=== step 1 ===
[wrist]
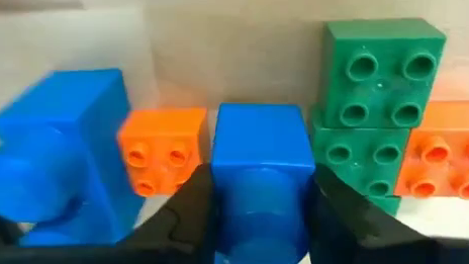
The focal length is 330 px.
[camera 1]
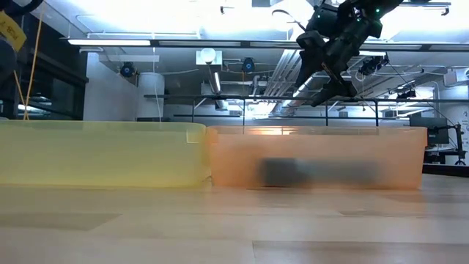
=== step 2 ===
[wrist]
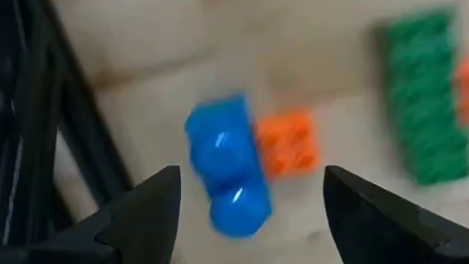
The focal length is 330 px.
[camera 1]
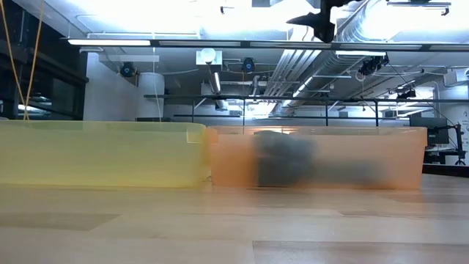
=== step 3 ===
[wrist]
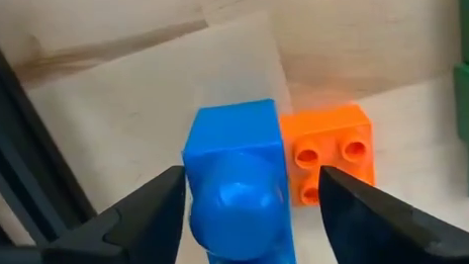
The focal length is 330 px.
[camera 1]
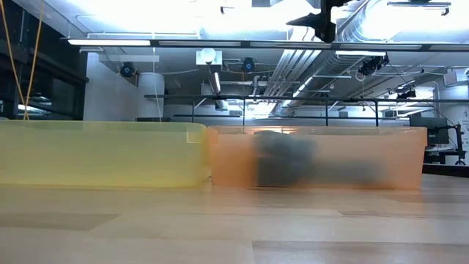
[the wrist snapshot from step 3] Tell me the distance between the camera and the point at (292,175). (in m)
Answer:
It's roughly 0.123 meters from the lens.
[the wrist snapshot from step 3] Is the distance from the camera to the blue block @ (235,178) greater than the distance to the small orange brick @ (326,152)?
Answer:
No
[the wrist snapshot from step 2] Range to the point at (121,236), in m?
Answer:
I'd estimate 0.061 meters.
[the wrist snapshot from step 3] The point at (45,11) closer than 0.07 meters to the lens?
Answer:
No
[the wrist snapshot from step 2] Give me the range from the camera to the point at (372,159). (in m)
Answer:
About 0.213 meters from the camera.
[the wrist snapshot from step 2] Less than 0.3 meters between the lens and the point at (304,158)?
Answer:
Yes
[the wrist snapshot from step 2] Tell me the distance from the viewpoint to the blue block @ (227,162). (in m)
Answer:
0.154 meters, roughly.
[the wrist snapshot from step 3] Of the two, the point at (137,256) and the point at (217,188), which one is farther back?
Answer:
Looks like the point at (217,188).
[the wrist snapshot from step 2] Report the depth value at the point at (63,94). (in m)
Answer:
It's 0.183 meters away.
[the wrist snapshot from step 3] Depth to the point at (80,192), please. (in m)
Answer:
Depth: 0.152 meters.
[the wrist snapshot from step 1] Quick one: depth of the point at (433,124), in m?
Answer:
I'd say 0.116 meters.
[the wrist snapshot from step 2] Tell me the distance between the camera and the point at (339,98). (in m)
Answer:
Its depth is about 0.201 meters.
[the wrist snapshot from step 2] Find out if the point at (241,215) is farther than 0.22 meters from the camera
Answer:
No
